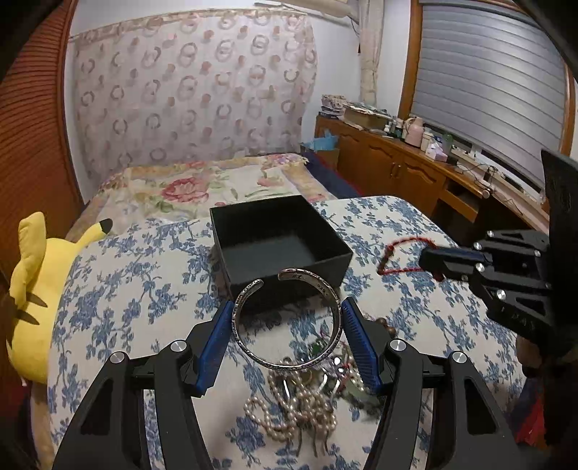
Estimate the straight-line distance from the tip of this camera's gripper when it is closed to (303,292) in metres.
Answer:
0.10

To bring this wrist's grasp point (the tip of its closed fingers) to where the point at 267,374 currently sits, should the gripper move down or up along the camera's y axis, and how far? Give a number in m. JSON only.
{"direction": "down", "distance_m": 0.080}

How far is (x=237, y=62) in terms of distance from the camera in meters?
1.41

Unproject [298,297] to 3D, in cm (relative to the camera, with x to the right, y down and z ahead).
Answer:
(1.0, 5.5, 23.5)

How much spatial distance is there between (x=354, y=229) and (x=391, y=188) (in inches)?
52.96

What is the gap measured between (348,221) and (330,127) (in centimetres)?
193.4

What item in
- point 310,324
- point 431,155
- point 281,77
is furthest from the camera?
point 281,77

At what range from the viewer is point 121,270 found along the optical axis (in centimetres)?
24.0

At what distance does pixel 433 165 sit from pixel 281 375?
143.3 cm

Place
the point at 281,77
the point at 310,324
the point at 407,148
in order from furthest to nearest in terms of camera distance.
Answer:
the point at 281,77, the point at 407,148, the point at 310,324

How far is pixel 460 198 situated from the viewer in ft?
3.29

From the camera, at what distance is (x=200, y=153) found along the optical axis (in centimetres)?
183.6

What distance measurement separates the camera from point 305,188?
43.30 inches

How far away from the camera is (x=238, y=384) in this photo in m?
0.17

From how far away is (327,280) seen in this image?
235mm

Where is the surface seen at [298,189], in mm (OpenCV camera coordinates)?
(46, -284, 1086)

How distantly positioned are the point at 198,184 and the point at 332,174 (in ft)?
2.53

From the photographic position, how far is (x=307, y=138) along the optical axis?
2.19 m

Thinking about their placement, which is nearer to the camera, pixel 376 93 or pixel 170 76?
pixel 170 76

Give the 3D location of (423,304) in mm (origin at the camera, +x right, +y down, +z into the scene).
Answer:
(178, 77, 248)

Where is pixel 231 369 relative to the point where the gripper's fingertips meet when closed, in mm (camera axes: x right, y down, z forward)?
(-52, 76, 44)

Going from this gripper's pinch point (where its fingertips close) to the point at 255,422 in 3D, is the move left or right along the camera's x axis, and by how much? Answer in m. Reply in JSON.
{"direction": "left", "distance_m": 0.027}

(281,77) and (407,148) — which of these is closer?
(407,148)

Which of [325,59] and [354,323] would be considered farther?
[325,59]

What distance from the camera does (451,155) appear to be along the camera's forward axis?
125.5cm

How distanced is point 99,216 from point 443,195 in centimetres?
181.6

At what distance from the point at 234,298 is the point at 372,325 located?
0.13m
